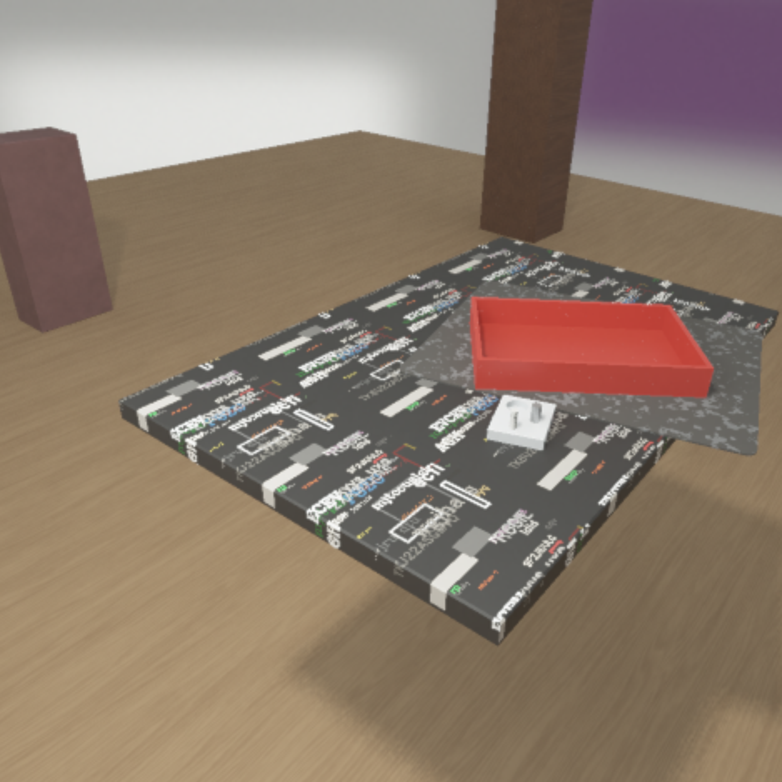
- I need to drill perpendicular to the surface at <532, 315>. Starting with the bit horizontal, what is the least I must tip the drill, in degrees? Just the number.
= 2
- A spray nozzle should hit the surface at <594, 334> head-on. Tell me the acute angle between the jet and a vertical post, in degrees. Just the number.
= 2
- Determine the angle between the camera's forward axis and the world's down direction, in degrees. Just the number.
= 60
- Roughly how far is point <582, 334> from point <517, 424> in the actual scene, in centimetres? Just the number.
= 27.4
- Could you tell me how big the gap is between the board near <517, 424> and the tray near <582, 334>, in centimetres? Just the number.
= 2.9
